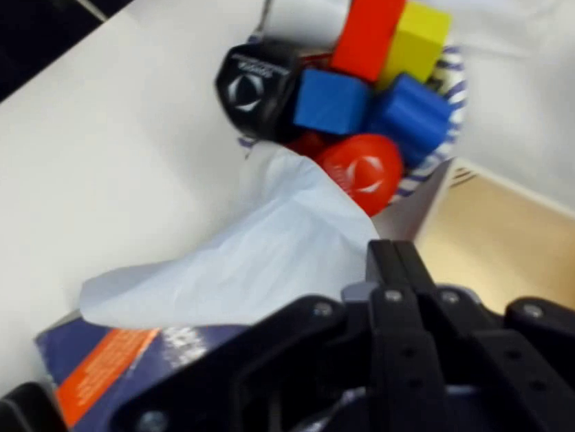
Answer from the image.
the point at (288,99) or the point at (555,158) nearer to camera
It's the point at (288,99).
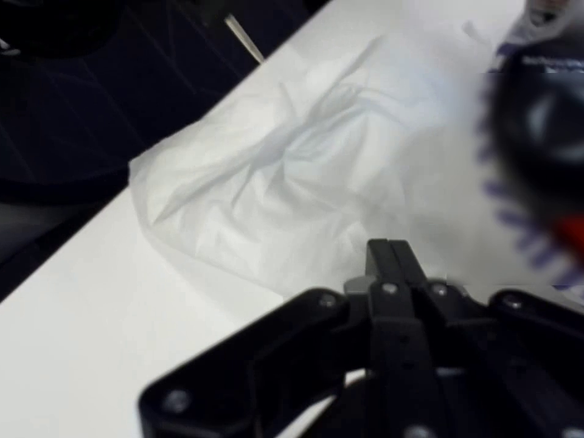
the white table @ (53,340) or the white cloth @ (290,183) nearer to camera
It's the white cloth.
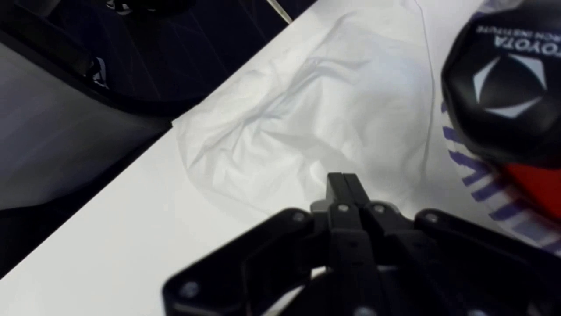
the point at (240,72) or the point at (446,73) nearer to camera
It's the point at (446,73).
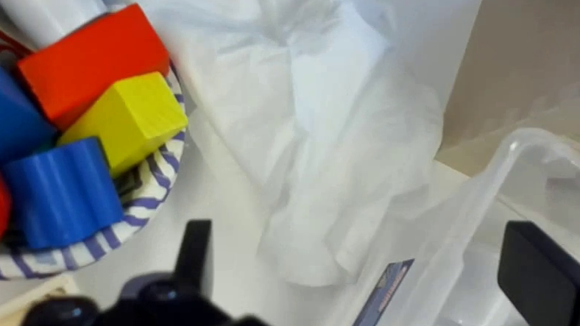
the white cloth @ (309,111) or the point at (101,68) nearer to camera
It's the point at (101,68).
